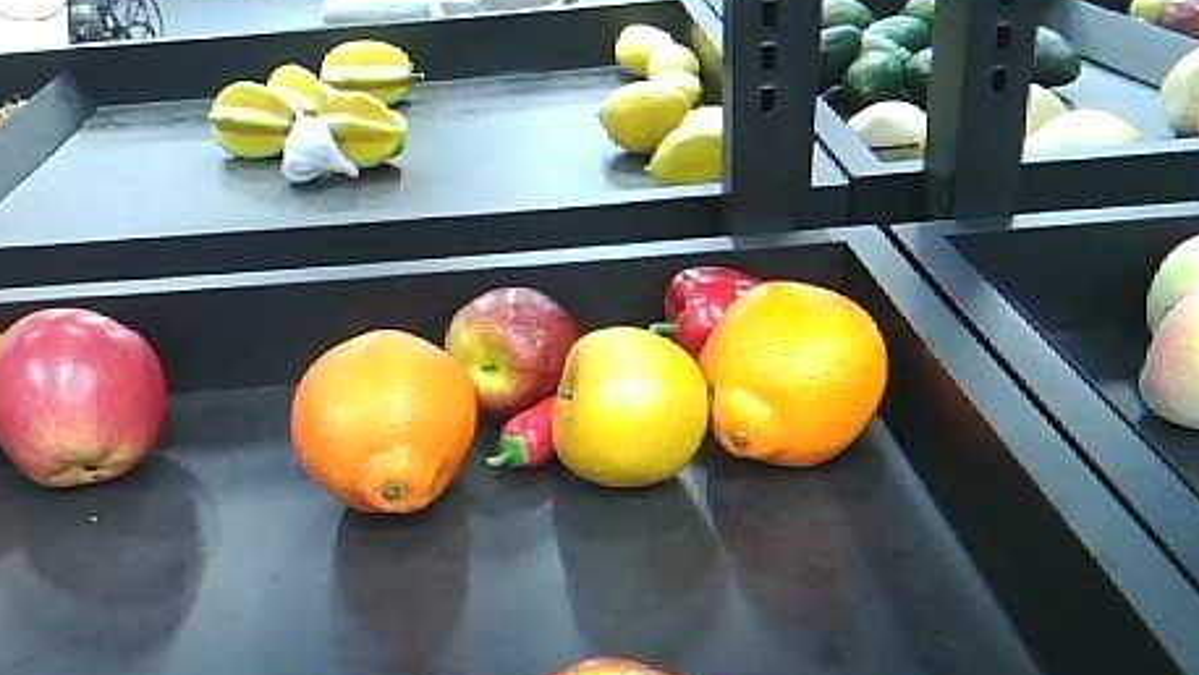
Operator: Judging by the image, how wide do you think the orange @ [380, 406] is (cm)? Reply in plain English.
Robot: To grasp the orange @ [380, 406], the gripper must open about 9.4 centimetres.
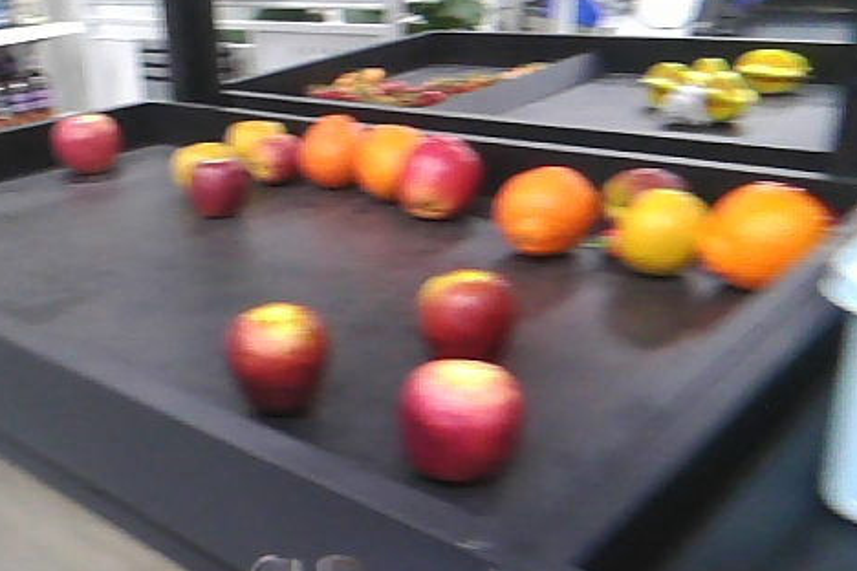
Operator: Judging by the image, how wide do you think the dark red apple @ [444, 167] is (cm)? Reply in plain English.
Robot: To grasp the dark red apple @ [444, 167], the gripper must open about 9.1 centimetres.
